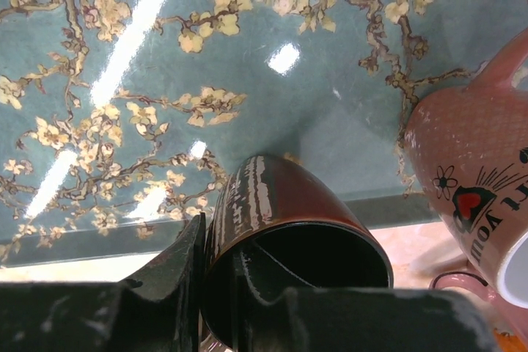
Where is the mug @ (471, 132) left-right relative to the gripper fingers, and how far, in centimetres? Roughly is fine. 10 cm right
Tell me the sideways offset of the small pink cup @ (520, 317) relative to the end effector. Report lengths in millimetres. 194 mm right
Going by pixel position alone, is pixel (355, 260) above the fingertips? no
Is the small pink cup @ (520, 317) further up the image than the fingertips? no
